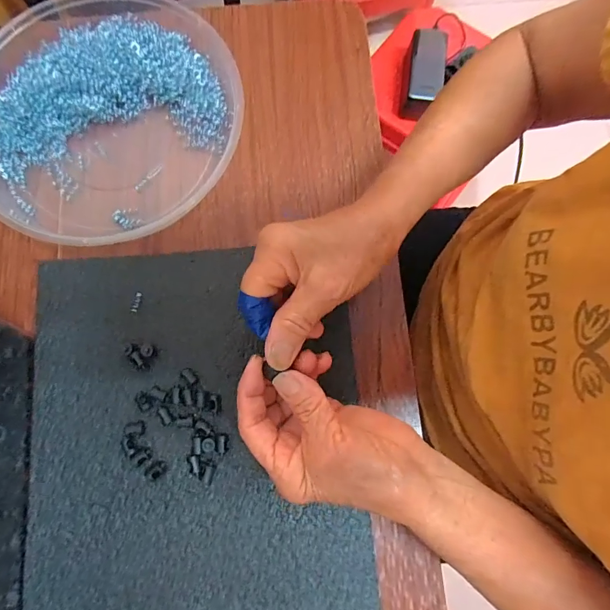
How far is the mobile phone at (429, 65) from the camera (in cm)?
60.7
